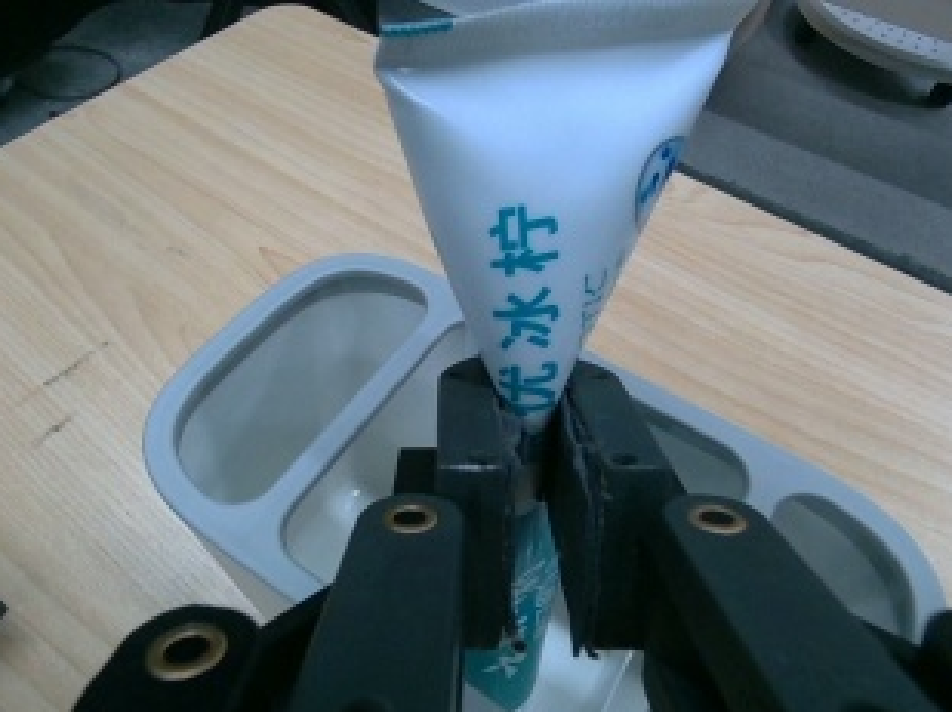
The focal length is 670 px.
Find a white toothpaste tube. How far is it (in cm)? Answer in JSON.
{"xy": [543, 90], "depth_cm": 7.0}
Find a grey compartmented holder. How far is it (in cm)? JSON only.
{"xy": [291, 408], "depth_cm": 17.6}
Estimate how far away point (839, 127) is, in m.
1.429
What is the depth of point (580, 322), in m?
0.085
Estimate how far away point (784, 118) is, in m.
1.439
